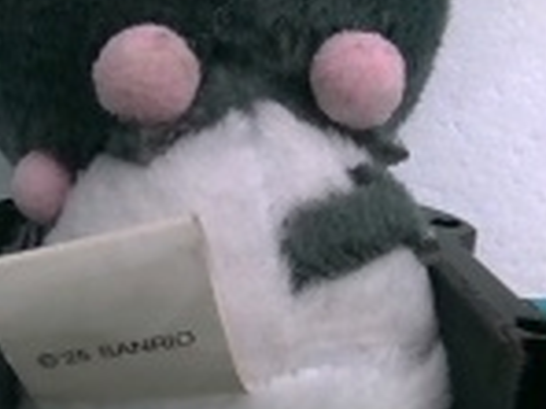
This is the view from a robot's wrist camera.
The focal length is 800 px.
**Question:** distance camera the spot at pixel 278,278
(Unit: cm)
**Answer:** I'd say 6.9 cm.

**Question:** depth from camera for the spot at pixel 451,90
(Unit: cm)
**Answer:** 14.0 cm, roughly.

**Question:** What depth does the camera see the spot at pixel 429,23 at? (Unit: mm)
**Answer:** Depth: 86 mm.

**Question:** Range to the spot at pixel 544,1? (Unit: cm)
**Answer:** It's roughly 14.7 cm from the lens.

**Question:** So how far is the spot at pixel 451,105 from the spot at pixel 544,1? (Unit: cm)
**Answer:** approx 2.6 cm

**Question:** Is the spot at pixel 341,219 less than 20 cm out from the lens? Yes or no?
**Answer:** Yes

